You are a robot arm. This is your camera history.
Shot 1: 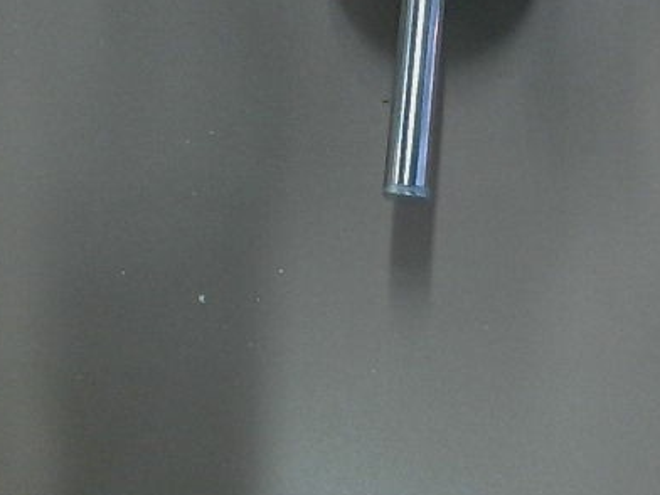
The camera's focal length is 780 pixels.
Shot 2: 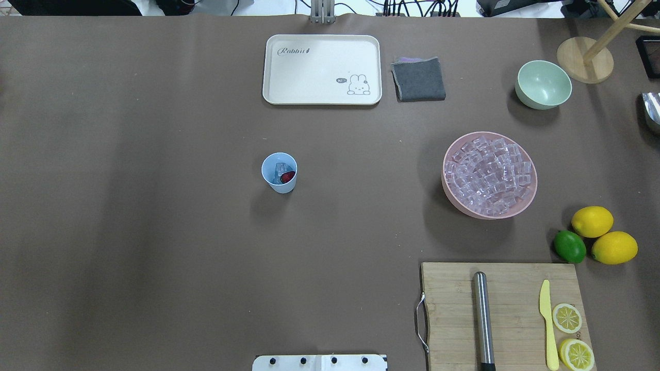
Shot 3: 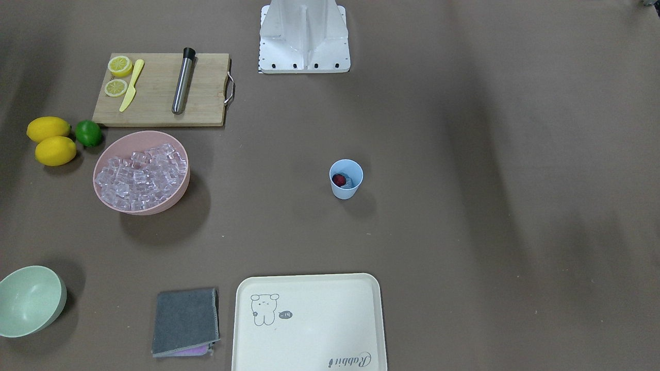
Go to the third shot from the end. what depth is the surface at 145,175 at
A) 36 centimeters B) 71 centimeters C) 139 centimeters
A

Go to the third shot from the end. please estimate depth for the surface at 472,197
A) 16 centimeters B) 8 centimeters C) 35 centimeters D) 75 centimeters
C

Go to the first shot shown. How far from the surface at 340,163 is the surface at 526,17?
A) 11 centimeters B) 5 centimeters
A

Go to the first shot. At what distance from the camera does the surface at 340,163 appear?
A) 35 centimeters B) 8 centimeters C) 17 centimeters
A

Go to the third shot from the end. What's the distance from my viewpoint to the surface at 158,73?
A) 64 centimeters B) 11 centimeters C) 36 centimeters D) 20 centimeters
C

